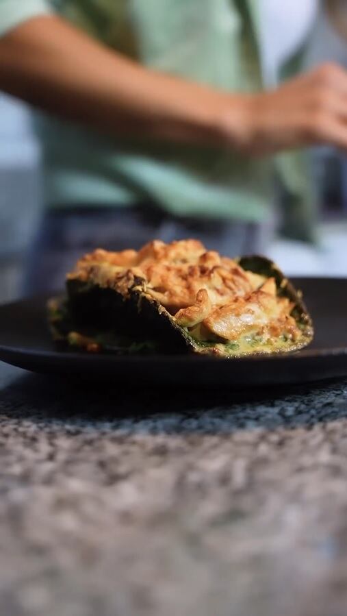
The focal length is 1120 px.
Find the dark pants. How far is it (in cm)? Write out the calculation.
Location: (125, 234)
Edges: (31, 249), (269, 226)
Apparent size = √((269 − 31)² + (249 − 226)²) = 239 px
Real size ≈ 37.0 cm
Distance from the camera = focal length × real size ÷ apparent size = 1120 × 37.0 ÷ 239 = 173.4 cm
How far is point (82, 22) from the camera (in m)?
1.693
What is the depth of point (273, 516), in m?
0.779
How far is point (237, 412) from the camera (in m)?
0.946
